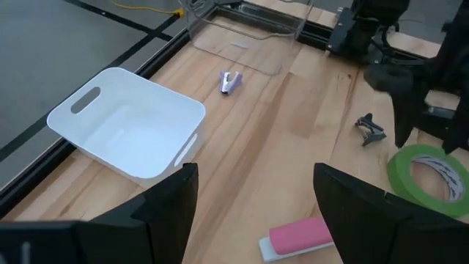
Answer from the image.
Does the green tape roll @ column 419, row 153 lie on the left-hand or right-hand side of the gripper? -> To line up with the green tape roll @ column 419, row 153, the gripper must shift right.
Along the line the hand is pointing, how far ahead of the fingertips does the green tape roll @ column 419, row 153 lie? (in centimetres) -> In the pointing direction, the distance still to close between the jaws and the green tape roll @ column 419, row 153 is 26.7 cm.
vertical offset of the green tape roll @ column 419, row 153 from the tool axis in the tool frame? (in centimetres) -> The gripper's vertical error to the green tape roll @ column 419, row 153, expressed in its own frame, is 11.1 cm down.
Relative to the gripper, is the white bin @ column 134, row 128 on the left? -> Yep
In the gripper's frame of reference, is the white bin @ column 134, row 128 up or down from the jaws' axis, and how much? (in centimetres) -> For the arm to point straight at the white bin @ column 134, row 128, its up/down shift in the gripper frame is 7.8 cm down.
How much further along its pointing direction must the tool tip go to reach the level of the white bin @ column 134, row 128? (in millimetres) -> The forward offset of the white bin @ column 134, row 128 from the gripper's fingertips along the gripper's pointing direction is 299 mm.
